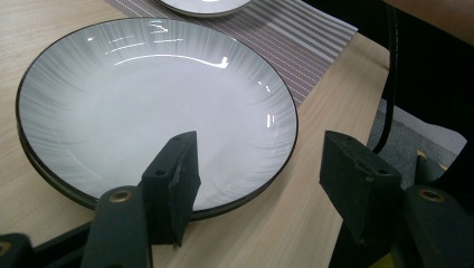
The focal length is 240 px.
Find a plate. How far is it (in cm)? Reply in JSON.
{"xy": [142, 80], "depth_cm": 19.9}
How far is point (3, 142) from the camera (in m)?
0.154
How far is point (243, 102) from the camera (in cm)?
21.4
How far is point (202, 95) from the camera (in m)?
0.210
